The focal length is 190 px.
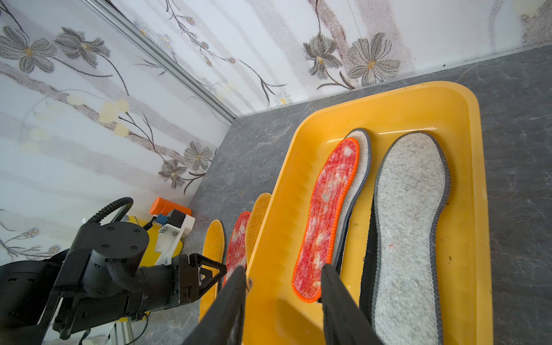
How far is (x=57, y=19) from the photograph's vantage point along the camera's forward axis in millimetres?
506

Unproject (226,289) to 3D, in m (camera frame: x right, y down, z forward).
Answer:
(-0.021, 0.046, 0.079)

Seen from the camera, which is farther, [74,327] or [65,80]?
[65,80]

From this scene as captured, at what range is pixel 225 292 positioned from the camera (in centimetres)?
7.7

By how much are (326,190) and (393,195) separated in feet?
0.314

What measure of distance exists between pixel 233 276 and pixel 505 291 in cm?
25.1

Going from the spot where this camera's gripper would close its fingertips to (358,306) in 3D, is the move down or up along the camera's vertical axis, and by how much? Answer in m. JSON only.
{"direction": "down", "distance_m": 0.106}

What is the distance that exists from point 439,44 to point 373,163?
0.695ft

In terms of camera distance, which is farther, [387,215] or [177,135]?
[177,135]

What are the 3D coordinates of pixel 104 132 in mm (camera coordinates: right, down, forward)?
(-536, -100, 592)

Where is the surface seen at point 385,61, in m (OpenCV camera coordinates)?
(0.205, -0.192, 0.377)

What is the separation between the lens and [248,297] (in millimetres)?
277

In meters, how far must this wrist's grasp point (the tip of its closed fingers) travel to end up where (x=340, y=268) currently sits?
0.194

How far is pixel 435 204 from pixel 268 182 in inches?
12.82

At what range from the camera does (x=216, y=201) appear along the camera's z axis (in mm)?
596

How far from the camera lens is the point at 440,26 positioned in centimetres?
29.7

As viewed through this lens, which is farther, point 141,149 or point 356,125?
point 141,149

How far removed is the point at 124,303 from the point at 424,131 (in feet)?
1.488

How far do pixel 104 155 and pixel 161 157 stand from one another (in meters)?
0.153

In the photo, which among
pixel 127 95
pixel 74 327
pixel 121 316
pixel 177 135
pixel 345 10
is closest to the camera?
pixel 74 327

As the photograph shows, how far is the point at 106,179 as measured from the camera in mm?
605

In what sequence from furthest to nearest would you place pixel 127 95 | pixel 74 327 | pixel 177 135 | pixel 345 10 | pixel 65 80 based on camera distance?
pixel 177 135
pixel 127 95
pixel 65 80
pixel 345 10
pixel 74 327

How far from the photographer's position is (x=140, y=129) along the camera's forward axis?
0.654 meters

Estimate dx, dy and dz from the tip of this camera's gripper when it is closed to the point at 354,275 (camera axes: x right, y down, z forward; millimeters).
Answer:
(98, 81, 160)

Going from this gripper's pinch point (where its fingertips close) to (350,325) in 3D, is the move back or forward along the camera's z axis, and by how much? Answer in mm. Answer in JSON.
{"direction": "back", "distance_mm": 33}

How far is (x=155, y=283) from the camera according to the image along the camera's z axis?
0.867 feet

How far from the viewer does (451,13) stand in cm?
28.0
